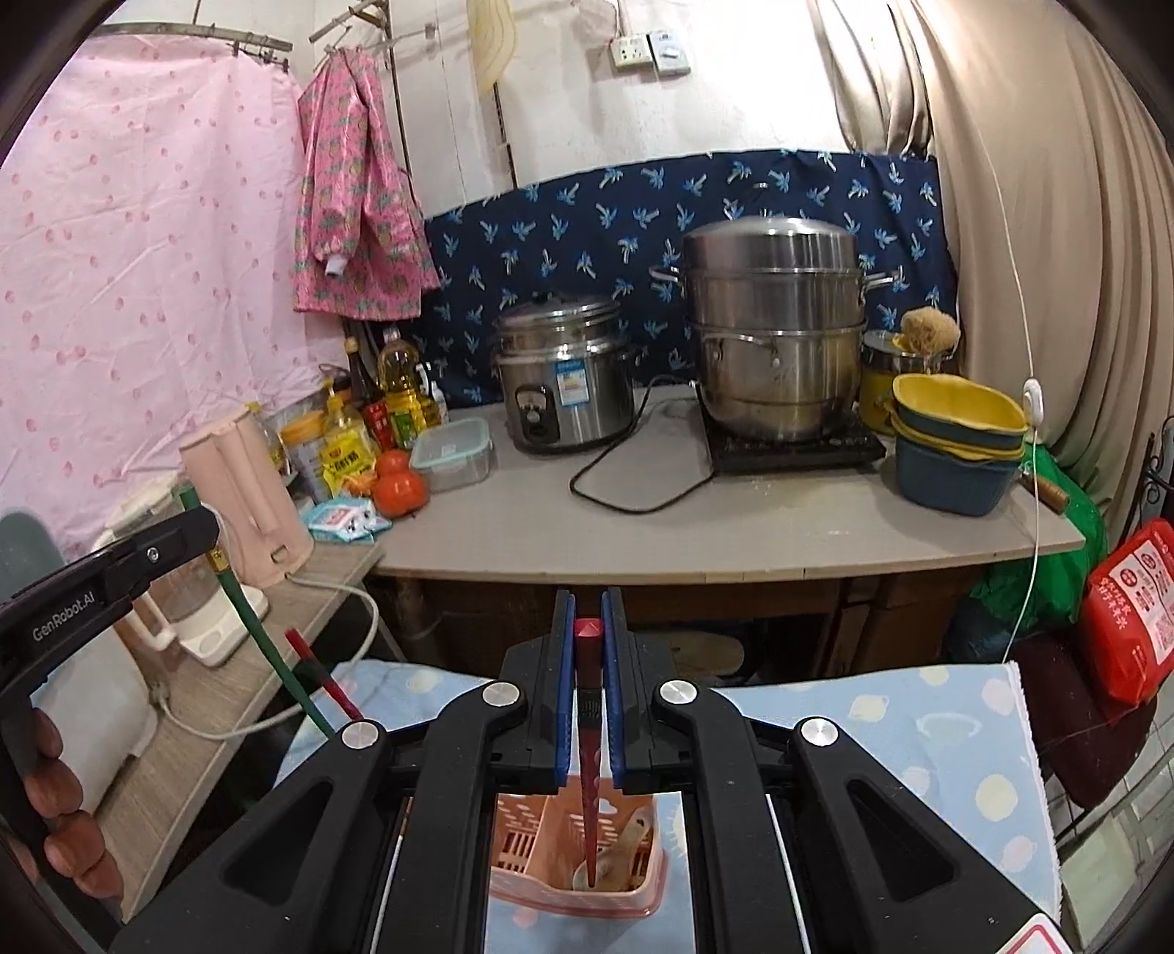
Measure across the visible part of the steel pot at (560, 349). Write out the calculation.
Physical span ≈ 23.4 cm
Edge pixels: (502, 384), (631, 357)
Span in pixels = √((631 − 502)² + (384 − 357)²) = 132 px
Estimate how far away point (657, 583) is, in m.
0.52
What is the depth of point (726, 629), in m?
0.98
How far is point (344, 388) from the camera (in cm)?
93.4
